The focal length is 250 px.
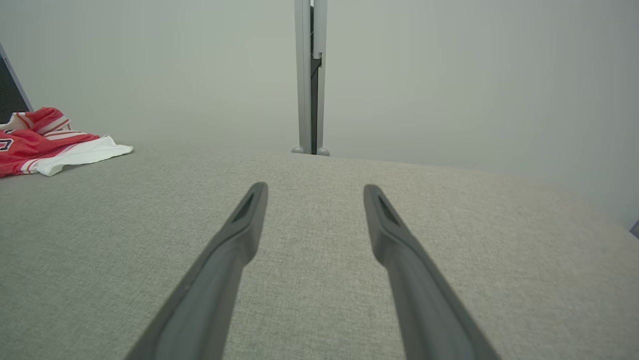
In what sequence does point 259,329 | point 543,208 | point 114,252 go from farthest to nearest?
point 543,208, point 114,252, point 259,329

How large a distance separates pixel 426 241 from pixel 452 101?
510 mm

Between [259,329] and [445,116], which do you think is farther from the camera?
[445,116]

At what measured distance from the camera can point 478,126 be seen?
0.64 m

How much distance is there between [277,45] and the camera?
622 mm

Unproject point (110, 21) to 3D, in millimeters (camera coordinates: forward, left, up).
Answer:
(652, 578, 430)

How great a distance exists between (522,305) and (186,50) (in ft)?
2.73

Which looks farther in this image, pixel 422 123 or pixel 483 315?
pixel 422 123

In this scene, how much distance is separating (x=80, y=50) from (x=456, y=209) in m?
1.06

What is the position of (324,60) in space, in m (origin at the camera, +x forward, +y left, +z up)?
(0.628, -0.017, 0.296)

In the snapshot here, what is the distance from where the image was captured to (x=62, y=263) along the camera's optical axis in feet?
0.70

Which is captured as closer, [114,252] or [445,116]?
[114,252]

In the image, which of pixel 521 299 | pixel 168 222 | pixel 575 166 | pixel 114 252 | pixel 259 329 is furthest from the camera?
pixel 575 166

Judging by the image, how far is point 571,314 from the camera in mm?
180

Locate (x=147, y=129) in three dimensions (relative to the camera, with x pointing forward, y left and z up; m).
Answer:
(0.799, 0.564, 0.156)

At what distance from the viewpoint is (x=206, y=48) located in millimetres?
650

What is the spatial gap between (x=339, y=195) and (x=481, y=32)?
540mm

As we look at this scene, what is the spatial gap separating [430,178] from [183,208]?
0.33 meters

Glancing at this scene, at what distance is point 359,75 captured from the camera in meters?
0.63

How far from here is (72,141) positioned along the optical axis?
440 mm

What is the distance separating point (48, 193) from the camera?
1.018ft

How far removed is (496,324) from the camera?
175mm

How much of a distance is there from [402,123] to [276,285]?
1.924ft
